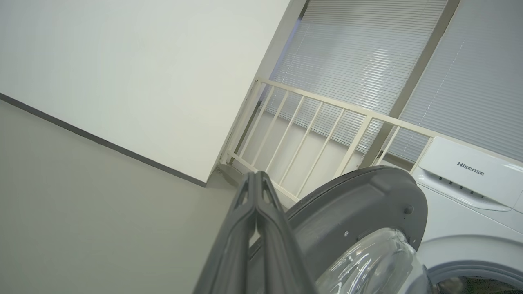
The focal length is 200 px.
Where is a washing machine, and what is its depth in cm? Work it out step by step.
Pixel: (469, 182)
Opposite edges: (467, 146), (467, 276)
Size in pixels = 276 - 146 = 130 px
Actual size ~ 28.9 cm
Distance from the camera = focal length * actual size / size in pixels = 200 * 28.9 / 130 = 44.5 cm
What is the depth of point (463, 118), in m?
1.13
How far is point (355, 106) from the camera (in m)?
1.35
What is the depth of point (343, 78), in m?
1.54
